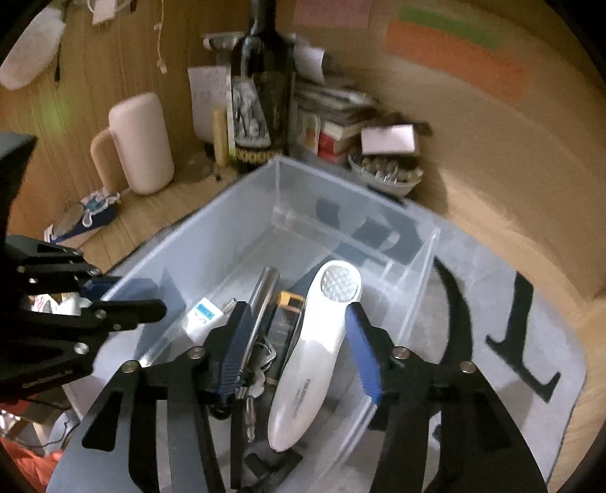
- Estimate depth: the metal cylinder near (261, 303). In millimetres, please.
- 172 mm
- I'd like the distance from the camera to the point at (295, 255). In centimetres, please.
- 23.1 cm
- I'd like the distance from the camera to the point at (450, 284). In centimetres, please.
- 21.6 cm
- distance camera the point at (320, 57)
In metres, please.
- 0.198 m
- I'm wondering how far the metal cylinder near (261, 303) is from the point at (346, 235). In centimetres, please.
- 10.8 cm
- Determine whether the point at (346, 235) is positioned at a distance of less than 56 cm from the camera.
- yes
